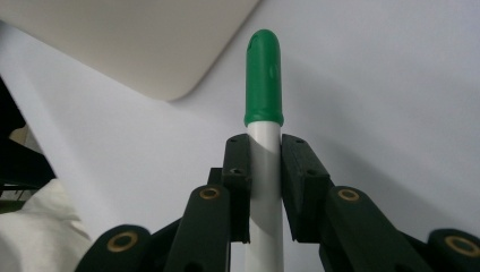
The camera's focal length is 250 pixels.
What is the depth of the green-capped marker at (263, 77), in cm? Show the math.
Physical span: about 1.5 cm
Edge pixels: (247, 77), (280, 77)
Apparent span = 280 - 247 = 33 px
Depth = focal length * physical span / apparent span = 250 * 1.5 / 33 = 11.4 cm
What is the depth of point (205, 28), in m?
0.171
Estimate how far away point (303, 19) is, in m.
0.186
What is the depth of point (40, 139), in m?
0.278
